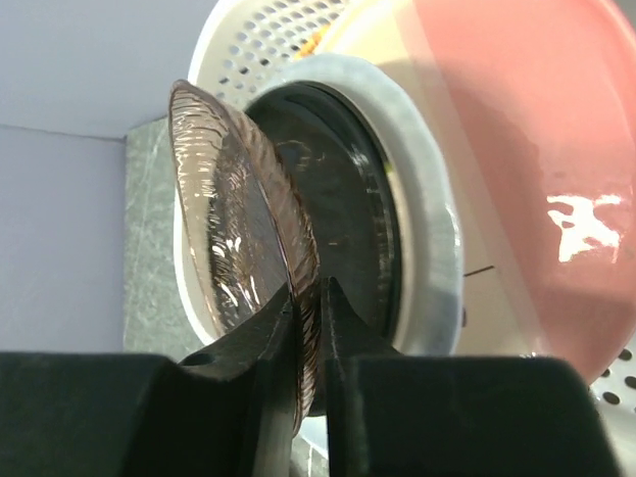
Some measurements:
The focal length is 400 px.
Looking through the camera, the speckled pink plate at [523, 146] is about 6 in away.
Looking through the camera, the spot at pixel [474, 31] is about 6 in away.
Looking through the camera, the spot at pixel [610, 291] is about 5 in away.
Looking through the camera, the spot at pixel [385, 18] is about 8 in away.
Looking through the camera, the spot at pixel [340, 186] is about 6 in away.
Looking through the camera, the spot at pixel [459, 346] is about 7 in away.
